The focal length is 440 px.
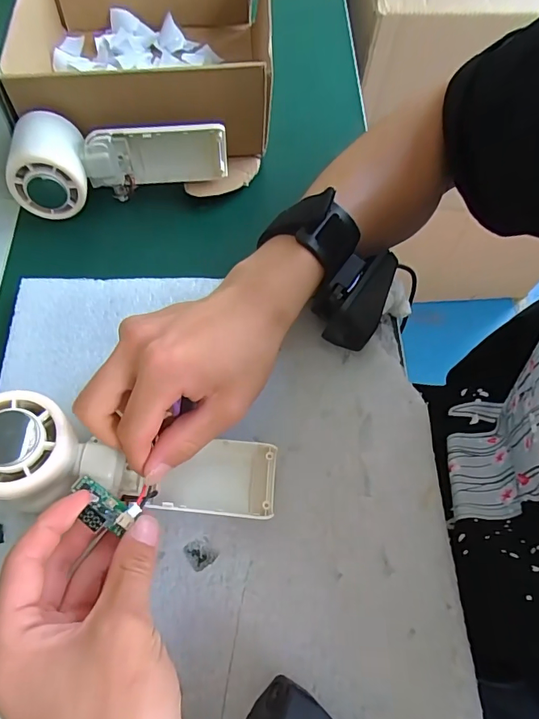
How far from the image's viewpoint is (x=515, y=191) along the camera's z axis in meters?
0.29

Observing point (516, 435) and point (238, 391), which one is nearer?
point (238, 391)

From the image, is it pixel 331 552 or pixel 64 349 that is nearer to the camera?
pixel 331 552

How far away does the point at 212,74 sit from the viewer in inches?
13.56

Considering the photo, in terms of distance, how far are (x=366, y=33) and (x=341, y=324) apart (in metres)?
1.04

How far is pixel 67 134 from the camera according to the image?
34.6cm

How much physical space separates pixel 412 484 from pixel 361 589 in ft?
0.23

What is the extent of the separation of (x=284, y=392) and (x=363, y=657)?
0.16 meters

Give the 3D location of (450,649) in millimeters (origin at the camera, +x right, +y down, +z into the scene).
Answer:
(94, 154, 221)

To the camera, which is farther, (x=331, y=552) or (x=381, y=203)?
(x=381, y=203)

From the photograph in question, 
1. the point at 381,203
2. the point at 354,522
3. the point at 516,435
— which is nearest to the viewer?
the point at 354,522

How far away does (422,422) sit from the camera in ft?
0.93

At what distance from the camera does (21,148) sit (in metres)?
0.32

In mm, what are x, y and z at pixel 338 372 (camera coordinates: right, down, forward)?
(44, 13, 303)

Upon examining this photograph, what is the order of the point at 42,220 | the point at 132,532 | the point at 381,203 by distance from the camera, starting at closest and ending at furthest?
the point at 132,532, the point at 381,203, the point at 42,220

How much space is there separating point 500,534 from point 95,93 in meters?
0.42

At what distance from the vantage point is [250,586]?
0.758 feet

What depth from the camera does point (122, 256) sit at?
0.40m

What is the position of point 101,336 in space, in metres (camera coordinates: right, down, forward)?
(-0.120, -0.013, 0.302)

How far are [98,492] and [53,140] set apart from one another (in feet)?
0.88

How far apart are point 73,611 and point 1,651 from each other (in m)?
0.04

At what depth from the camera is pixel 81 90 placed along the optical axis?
33.9cm

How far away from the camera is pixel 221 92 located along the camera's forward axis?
35.7 cm
